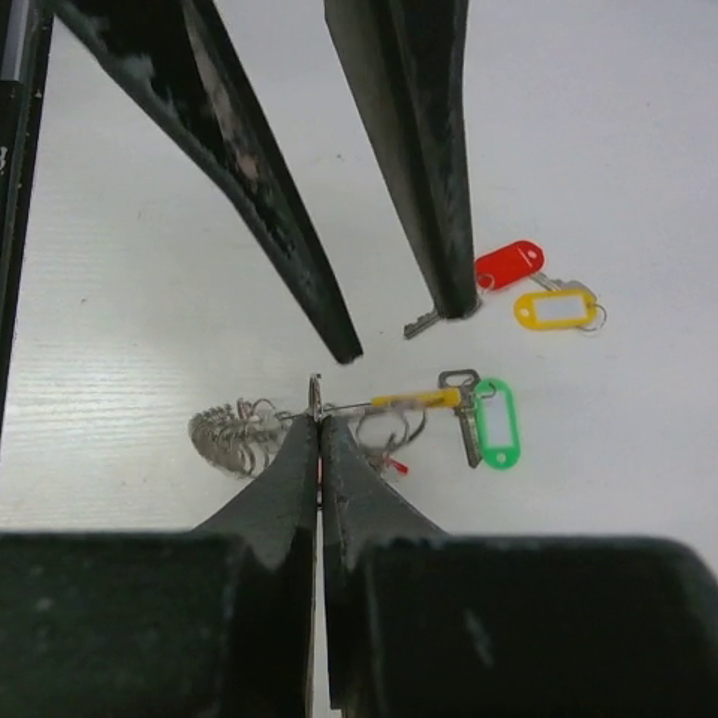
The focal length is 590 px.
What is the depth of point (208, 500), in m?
0.280
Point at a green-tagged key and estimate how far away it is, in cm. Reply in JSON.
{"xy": [500, 445], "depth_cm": 30.6}
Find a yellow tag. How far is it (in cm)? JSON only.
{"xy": [566, 307], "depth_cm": 33.6}
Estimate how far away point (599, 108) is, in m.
0.391
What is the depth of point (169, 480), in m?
0.281
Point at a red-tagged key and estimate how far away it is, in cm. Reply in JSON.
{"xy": [506, 265], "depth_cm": 33.9}
